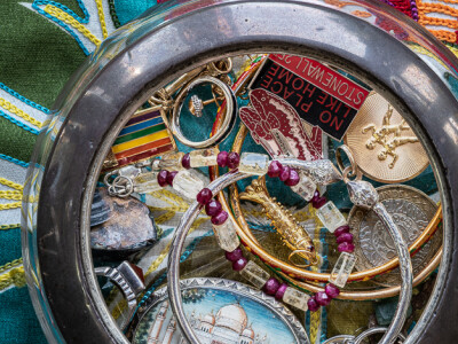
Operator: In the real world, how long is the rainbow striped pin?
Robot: about 2.0 cm
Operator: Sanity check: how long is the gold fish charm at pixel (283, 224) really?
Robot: about 2.9 cm
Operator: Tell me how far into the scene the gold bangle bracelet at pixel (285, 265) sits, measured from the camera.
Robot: about 23.4 cm
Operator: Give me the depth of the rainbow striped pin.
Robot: about 22.7 cm
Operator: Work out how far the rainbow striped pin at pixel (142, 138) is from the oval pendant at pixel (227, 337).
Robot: about 5.9 cm
